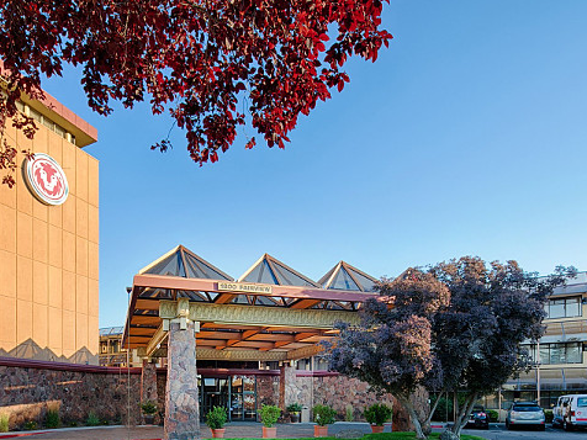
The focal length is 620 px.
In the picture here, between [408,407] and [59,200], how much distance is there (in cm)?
3123

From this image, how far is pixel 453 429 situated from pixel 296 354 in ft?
56.0

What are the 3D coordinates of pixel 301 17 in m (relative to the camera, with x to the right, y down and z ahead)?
(0.08, -2.02, 6.30)

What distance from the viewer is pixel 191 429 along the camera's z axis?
19647 mm

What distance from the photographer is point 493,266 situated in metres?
19.3

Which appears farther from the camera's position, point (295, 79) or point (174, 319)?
point (174, 319)

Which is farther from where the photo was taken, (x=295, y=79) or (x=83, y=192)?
(x=83, y=192)

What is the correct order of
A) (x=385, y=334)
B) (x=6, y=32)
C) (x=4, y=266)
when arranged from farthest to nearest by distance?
(x=4, y=266)
(x=385, y=334)
(x=6, y=32)

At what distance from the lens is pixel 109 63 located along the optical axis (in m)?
7.45

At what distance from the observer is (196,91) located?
7765 millimetres

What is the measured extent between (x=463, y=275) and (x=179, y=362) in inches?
371

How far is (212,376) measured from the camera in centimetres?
4082

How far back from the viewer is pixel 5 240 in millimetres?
36648

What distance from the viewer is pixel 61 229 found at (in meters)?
43.0

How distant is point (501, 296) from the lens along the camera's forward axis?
18.5 meters

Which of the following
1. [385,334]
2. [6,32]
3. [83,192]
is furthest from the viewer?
[83,192]

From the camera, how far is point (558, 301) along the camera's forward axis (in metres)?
56.6

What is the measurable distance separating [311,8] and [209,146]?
7.50 feet

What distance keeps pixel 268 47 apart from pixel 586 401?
31.9 m

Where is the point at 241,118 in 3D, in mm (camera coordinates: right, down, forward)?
(-637, -1224, 7586)

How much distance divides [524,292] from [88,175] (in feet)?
120

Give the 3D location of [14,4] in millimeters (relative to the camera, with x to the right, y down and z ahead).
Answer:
(-3124, -2410, 6995)

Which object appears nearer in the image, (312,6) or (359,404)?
(312,6)
